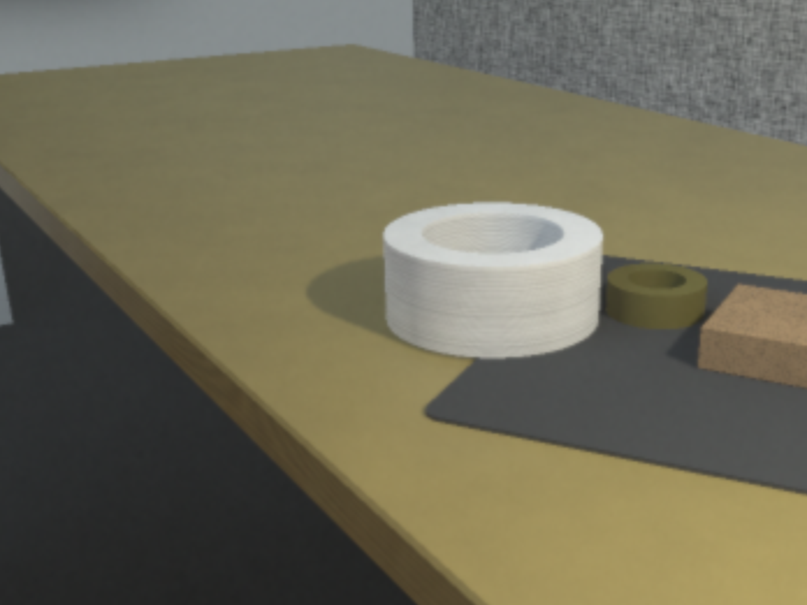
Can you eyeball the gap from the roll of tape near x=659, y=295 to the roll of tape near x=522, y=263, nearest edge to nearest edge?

about 0.6 cm

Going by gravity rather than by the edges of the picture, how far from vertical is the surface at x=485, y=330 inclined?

about 0°

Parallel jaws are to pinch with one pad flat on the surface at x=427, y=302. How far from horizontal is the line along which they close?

about 0°

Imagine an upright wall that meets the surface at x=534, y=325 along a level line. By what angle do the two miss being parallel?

about 0°

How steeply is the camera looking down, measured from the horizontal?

about 20°

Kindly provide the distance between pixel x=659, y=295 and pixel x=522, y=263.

about 8.6 cm

